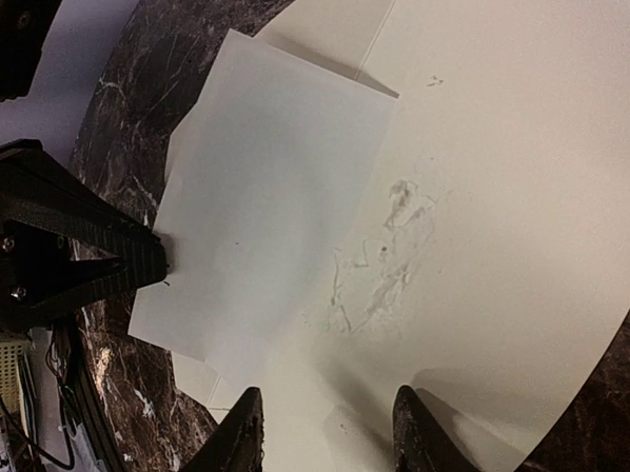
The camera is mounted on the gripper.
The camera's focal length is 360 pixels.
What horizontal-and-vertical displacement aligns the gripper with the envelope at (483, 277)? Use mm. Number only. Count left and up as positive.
[-40, 36]
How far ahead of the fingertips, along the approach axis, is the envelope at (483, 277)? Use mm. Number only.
11
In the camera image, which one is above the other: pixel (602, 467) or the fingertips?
the fingertips
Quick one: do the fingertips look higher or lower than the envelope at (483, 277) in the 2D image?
lower
